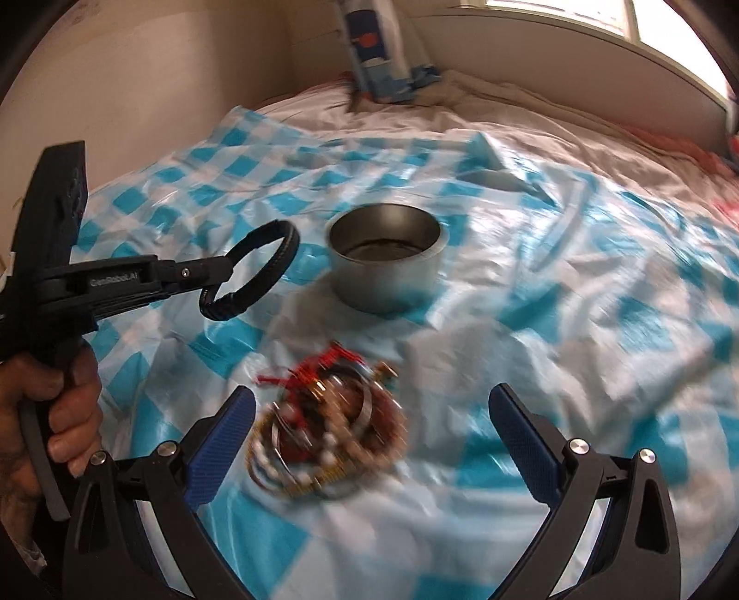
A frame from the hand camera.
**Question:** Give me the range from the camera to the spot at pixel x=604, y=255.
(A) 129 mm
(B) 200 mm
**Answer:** B

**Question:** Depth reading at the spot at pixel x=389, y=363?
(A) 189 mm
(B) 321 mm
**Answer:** A

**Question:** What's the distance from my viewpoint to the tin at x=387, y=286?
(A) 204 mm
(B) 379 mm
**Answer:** A

